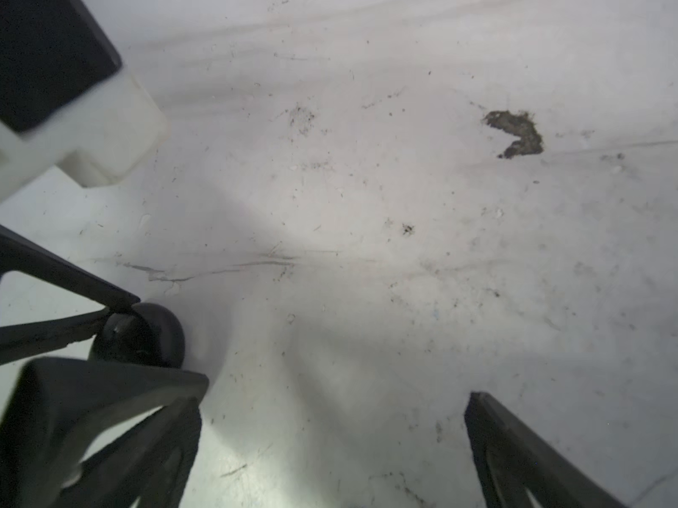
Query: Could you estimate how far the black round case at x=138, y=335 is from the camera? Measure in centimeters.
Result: 14.1 centimeters
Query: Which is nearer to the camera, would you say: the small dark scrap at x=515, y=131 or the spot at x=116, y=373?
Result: the spot at x=116, y=373
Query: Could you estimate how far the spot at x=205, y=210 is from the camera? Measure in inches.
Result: 7.0 inches
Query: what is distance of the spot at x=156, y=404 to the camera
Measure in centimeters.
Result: 9.9 centimeters
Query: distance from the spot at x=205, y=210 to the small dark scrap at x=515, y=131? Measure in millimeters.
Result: 182 millimeters
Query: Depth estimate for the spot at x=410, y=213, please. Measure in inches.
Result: 5.9 inches
